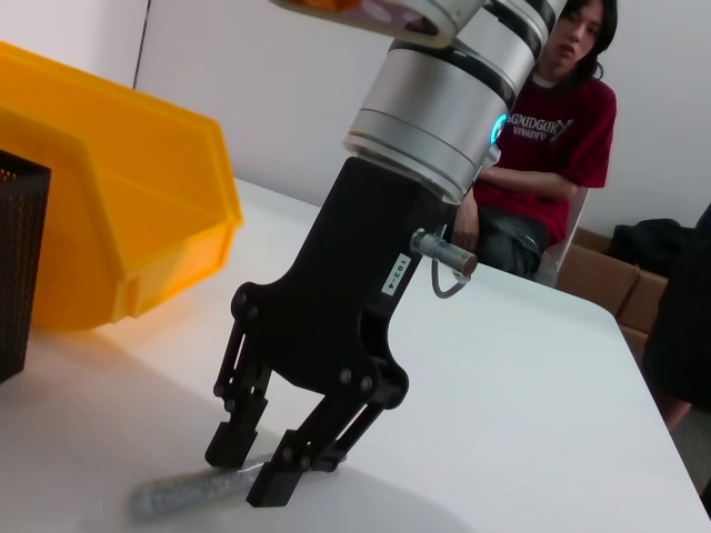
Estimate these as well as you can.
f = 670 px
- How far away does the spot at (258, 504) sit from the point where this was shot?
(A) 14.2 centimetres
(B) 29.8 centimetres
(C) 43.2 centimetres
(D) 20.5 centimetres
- (B)
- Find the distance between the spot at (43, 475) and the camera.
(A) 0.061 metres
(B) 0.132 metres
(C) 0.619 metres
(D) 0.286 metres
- (D)
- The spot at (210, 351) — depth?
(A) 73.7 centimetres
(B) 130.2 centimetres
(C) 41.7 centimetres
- (C)
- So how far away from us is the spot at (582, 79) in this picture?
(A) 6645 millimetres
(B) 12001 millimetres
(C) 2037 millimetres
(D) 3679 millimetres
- (C)
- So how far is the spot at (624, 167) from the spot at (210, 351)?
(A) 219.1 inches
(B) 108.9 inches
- (B)
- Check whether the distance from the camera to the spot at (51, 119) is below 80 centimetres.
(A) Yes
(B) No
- (A)
